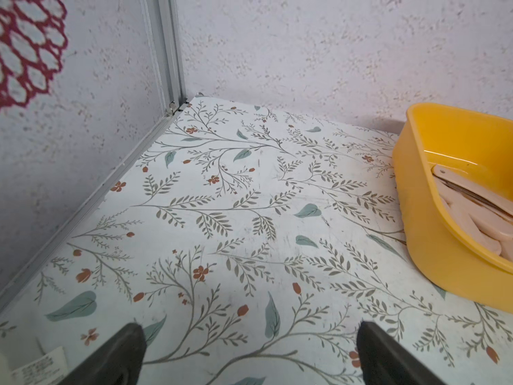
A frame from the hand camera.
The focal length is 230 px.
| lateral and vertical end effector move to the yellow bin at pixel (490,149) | Right by 0.315 meters / up by 0.010 meters |
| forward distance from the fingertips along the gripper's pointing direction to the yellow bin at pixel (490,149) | 0.245 meters |
